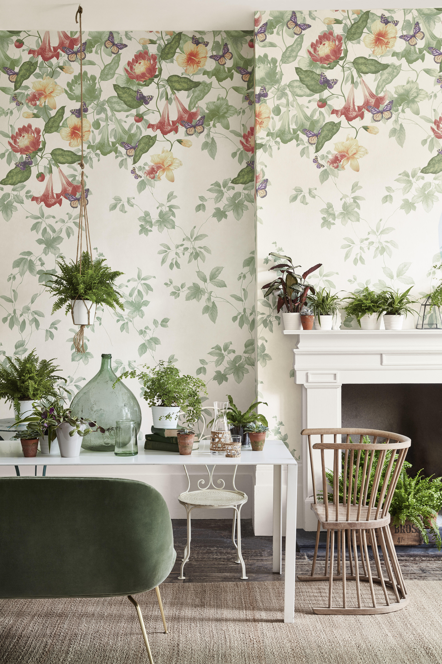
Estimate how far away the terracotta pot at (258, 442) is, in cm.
252.5
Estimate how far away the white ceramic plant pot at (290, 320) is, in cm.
340.4
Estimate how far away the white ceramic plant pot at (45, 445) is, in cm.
238.9
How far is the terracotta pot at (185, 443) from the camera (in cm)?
236.5
